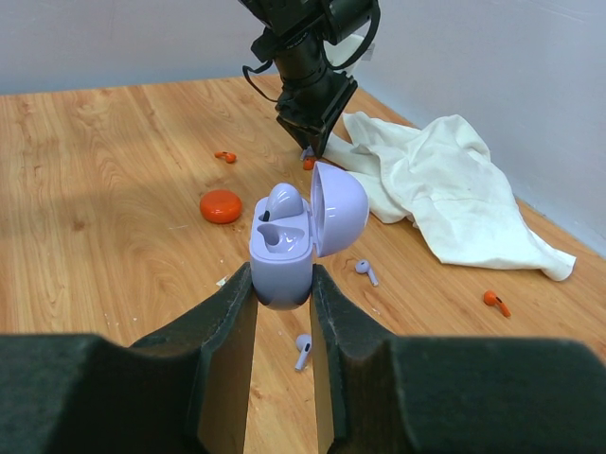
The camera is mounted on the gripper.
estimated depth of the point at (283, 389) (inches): 11.9
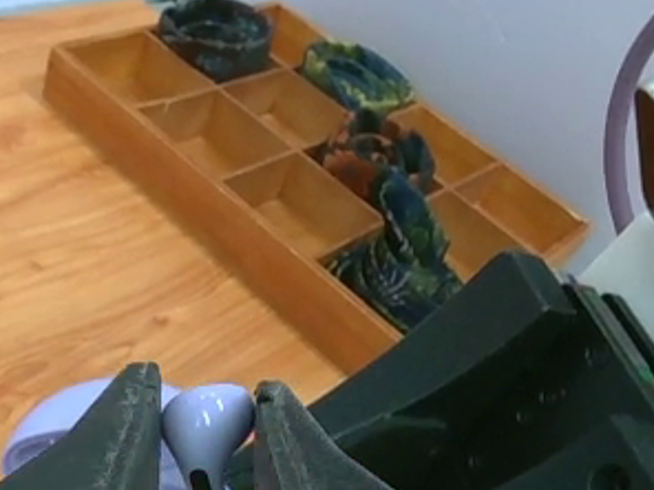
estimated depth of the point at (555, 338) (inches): 7.6
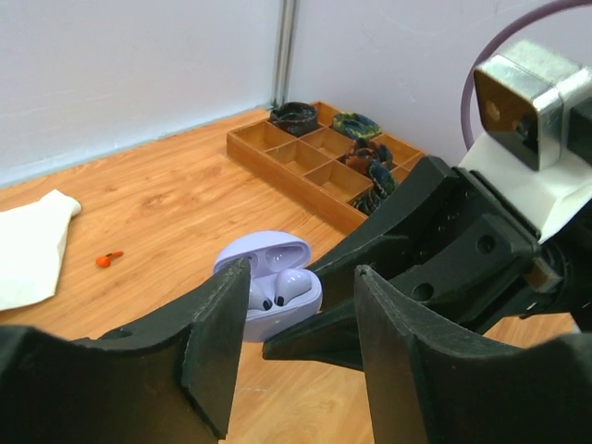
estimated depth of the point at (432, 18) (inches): 23.6
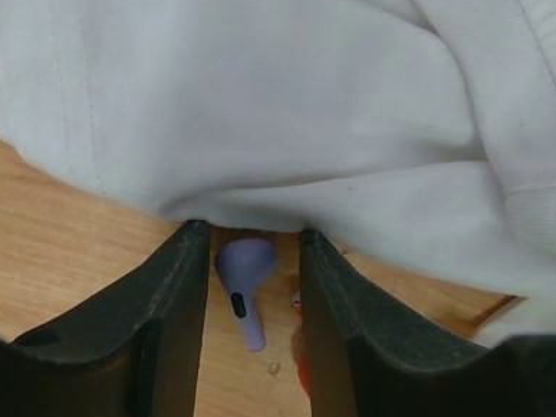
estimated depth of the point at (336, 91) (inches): 5.1
